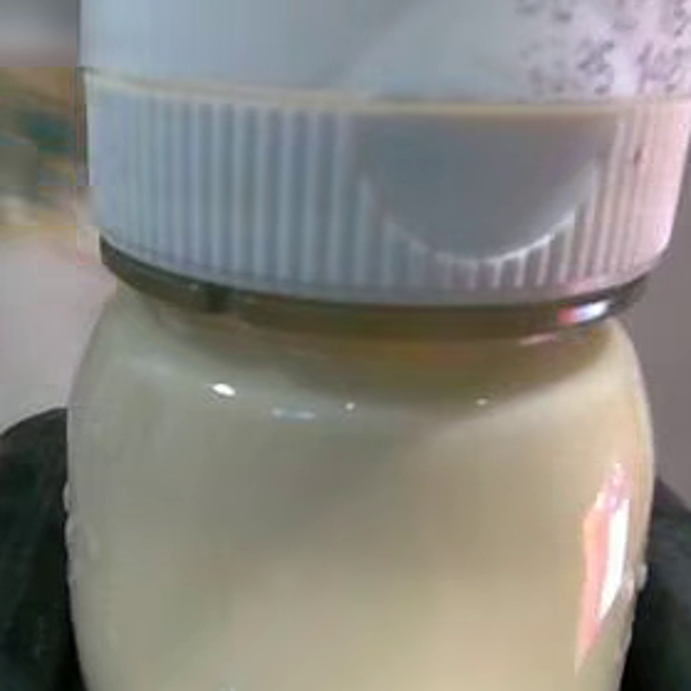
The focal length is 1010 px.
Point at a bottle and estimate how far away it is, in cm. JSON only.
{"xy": [266, 553], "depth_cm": 5.8}
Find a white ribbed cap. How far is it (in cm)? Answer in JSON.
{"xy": [343, 28], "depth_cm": 5.4}
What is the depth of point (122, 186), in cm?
6.2
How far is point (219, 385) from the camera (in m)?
0.06
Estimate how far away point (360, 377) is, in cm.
5.7
